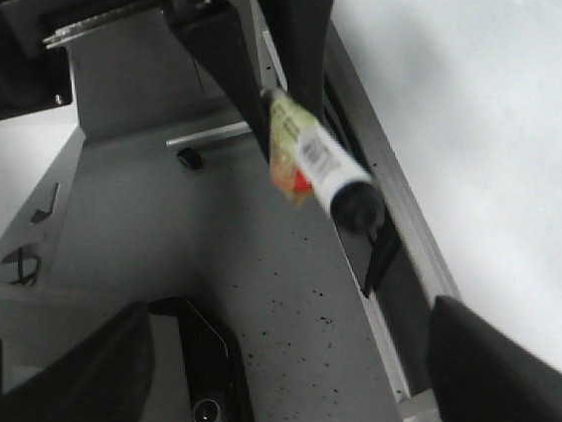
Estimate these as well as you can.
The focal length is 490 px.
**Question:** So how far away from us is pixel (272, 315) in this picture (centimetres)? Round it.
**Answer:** 111 centimetres

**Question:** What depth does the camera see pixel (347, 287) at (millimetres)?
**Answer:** 1116 millimetres

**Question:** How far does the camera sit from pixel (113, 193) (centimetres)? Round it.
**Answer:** 130 centimetres

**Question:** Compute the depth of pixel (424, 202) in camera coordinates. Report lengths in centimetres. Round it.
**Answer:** 30 centimetres

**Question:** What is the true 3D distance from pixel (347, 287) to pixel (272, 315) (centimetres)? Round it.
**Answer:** 18 centimetres

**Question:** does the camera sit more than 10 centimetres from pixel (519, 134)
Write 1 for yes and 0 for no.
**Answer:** 1

